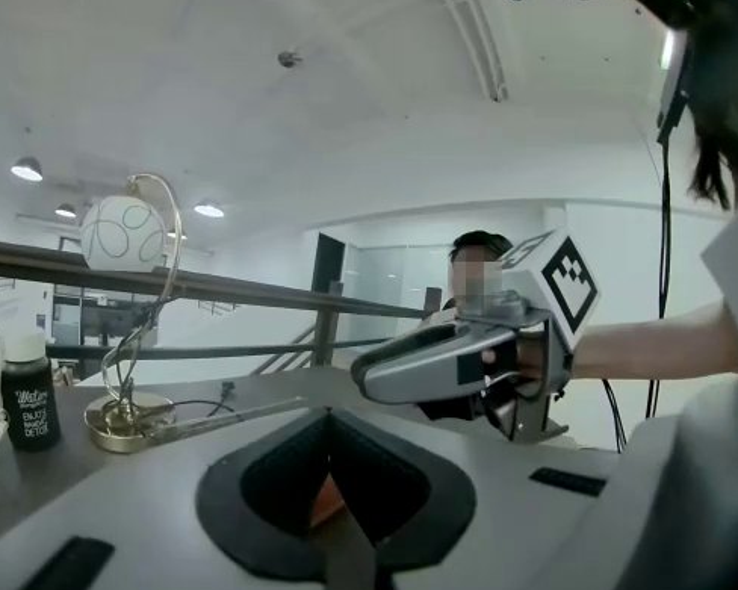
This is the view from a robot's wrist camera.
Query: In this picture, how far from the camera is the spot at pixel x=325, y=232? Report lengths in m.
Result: 4.42
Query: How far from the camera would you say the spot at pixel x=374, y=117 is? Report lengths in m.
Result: 2.75
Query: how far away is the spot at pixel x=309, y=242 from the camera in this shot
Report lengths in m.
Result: 4.12
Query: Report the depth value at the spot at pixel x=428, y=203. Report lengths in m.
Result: 2.41
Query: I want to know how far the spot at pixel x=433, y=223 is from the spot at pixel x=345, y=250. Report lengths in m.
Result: 1.93
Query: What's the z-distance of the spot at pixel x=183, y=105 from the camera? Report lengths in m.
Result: 1.91
